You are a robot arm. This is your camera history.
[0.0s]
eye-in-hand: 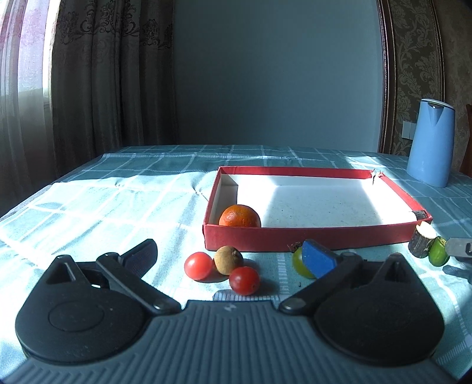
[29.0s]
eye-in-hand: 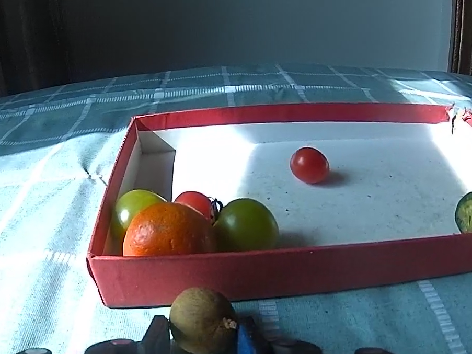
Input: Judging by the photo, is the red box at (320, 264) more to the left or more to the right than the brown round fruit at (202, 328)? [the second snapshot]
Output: Right.
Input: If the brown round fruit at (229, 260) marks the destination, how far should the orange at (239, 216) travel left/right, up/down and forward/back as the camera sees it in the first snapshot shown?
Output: 1 cm left, 4 cm down, 3 cm back.
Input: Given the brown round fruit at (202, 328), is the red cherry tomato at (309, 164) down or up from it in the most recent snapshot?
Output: Up.
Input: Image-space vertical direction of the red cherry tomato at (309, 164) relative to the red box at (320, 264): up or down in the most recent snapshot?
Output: Up.
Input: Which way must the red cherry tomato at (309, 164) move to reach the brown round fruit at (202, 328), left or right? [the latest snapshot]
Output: Left.
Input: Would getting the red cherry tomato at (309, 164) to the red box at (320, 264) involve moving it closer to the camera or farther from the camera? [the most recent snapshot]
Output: Closer.
